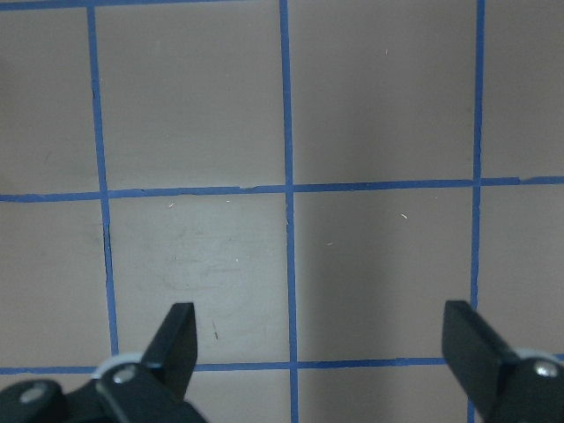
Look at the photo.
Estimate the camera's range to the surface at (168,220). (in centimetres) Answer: ~53.2 centimetres.
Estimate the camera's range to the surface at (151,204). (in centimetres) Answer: ~53.0 centimetres.
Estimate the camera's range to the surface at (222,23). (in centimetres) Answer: ~50.6 centimetres.
